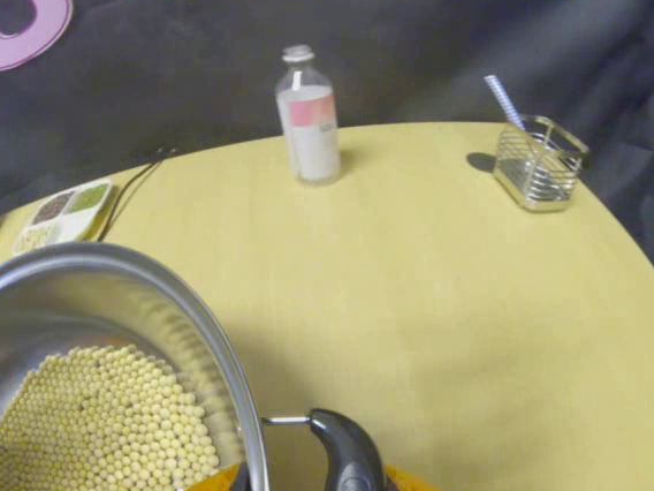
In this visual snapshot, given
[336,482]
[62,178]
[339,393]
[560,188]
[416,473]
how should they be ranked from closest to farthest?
[336,482], [416,473], [339,393], [560,188], [62,178]

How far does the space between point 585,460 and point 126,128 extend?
750 millimetres

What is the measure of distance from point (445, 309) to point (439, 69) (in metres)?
0.434

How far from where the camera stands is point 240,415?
11.6cm

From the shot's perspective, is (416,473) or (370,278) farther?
(370,278)

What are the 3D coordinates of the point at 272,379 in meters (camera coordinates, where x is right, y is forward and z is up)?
(-0.042, 0.263, -0.115)

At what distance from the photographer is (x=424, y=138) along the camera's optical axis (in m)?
0.538

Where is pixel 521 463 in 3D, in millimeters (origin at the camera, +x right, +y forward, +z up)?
(141, 189, -161)

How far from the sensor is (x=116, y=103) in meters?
0.492

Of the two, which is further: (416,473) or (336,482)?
(416,473)

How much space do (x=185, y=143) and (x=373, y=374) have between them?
520mm

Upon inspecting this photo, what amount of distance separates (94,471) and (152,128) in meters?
0.566

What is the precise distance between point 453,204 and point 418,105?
0.255 meters

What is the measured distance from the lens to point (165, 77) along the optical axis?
0.476 metres

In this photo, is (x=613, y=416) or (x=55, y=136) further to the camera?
(x=55, y=136)

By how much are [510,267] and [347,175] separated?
23.8 centimetres

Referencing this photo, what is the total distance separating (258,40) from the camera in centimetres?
44.6

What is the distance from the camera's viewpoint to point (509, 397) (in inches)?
9.09

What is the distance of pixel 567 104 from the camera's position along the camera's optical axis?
20.38 inches

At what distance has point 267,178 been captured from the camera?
485 mm

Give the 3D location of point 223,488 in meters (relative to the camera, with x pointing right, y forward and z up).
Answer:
(-0.036, 0.098, -0.093)

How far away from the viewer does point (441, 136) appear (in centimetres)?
54.4

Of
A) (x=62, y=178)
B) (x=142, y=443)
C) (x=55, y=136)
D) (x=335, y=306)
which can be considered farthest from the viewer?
(x=62, y=178)
